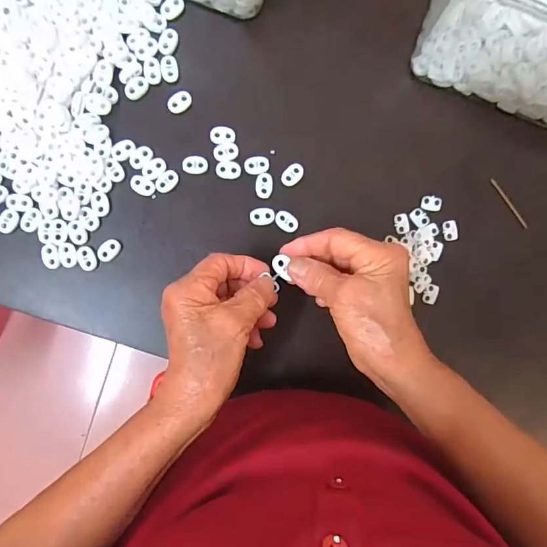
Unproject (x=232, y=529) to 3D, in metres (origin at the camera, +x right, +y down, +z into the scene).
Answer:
(-0.022, 0.136, 0.212)

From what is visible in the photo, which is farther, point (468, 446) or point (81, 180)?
point (81, 180)

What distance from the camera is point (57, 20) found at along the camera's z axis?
0.363m

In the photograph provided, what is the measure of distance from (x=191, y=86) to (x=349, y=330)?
26.9 cm

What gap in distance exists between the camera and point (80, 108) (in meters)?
0.372

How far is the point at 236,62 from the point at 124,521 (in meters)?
0.387

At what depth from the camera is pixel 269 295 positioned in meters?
0.304

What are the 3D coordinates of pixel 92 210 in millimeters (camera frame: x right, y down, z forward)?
(-165, -57, 375)

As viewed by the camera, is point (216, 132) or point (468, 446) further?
point (216, 132)

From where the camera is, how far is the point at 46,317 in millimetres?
372

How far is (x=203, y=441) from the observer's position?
291mm

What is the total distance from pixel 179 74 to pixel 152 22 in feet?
0.162

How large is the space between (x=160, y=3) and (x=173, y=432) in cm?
36.7

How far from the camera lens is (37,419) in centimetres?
143.5

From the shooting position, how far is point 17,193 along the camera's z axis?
368 mm

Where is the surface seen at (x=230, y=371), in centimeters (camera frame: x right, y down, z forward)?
(-2.8, 6.3, 26.3)

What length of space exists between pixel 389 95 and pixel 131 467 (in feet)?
1.258

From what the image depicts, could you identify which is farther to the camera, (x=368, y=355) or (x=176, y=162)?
(x=176, y=162)

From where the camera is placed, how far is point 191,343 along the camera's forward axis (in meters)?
0.260

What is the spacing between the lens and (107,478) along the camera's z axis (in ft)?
0.818

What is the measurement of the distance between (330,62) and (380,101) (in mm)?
59
